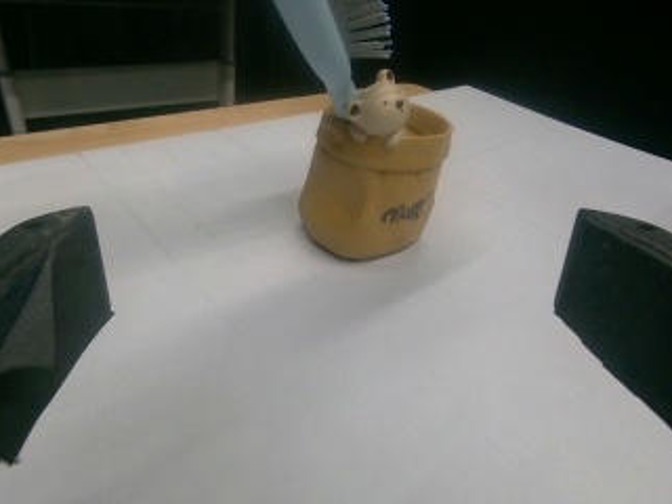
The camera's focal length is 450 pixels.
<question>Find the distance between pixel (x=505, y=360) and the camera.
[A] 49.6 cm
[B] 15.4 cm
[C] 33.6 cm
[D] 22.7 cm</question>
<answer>[D]</answer>
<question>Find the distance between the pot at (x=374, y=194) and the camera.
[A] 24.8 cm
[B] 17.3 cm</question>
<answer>[A]</answer>
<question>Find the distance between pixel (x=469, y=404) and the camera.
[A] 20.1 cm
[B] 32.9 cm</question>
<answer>[A]</answer>
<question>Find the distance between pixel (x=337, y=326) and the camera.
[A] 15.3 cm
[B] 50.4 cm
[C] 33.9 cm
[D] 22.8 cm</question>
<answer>[D]</answer>
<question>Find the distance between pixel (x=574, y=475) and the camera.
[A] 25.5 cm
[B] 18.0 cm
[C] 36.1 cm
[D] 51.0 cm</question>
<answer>[B]</answer>
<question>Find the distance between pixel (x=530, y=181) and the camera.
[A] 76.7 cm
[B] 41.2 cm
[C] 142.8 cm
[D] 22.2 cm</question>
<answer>[B]</answer>
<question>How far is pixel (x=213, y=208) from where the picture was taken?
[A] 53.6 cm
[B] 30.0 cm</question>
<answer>[B]</answer>
